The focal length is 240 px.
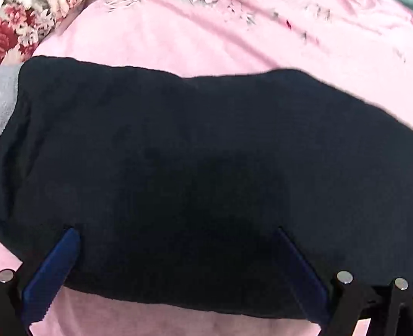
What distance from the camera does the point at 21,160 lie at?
11.2 centimetres

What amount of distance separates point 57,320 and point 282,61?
28.4cm

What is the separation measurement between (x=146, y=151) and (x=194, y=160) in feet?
0.09

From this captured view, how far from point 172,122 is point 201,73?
7.9 cm

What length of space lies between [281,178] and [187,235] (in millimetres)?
64

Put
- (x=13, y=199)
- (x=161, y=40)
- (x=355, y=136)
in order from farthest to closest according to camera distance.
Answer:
(x=161, y=40), (x=355, y=136), (x=13, y=199)

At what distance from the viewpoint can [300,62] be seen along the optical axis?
22.0 centimetres

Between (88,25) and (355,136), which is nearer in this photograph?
(355,136)

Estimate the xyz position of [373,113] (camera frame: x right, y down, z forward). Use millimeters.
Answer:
(146, -44, 162)

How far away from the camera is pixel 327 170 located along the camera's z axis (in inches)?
5.61

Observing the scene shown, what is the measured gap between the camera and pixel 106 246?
11.1 centimetres

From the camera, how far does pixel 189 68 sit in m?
0.20

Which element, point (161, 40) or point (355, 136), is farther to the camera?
point (161, 40)

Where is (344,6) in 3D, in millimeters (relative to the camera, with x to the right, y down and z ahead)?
(273, -292, 306)

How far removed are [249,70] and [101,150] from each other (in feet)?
0.50

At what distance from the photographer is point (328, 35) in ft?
0.83

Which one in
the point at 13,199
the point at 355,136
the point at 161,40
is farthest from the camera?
the point at 161,40

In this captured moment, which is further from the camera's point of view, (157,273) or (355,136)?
(355,136)

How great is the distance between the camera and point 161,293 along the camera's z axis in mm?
110

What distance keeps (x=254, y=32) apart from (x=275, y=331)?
0.28 m

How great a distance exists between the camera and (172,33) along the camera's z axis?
0.22m

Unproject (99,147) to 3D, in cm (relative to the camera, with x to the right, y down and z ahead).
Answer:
(-6.2, -1.2, 12.8)

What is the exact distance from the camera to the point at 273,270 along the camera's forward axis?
117 mm
